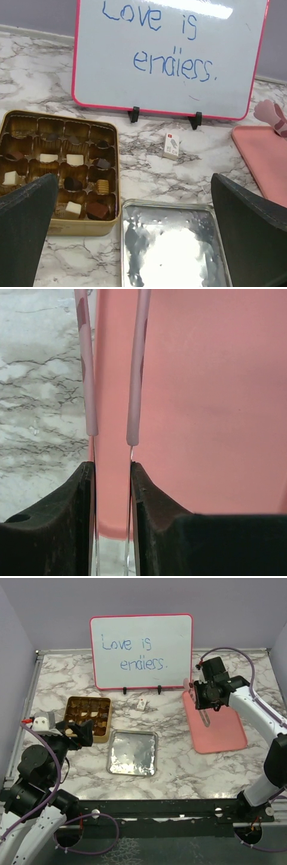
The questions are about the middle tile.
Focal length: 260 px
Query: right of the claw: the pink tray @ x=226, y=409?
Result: Yes.
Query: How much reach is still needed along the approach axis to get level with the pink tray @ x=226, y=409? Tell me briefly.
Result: 10.2 cm from the fingertips.
